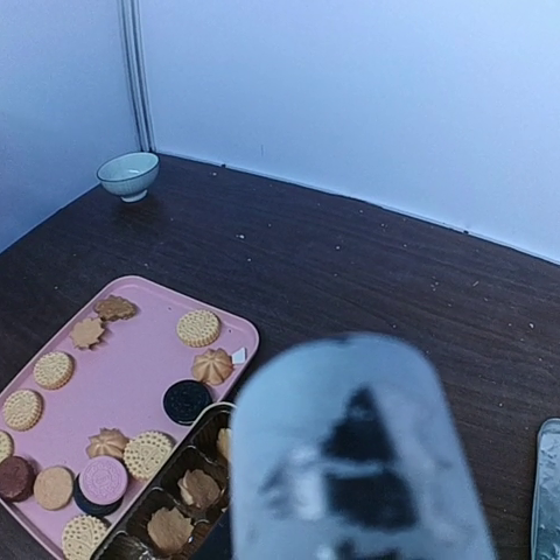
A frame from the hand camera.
Looking at this wrist camera image, in which direction, left or right, would the pink tray near (118, 385) have to be shifted to sit in line with the gripper?

right

Is the pink tray near (118, 385) positioned on the right or on the left of the tan cookie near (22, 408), as seen in the image?

right

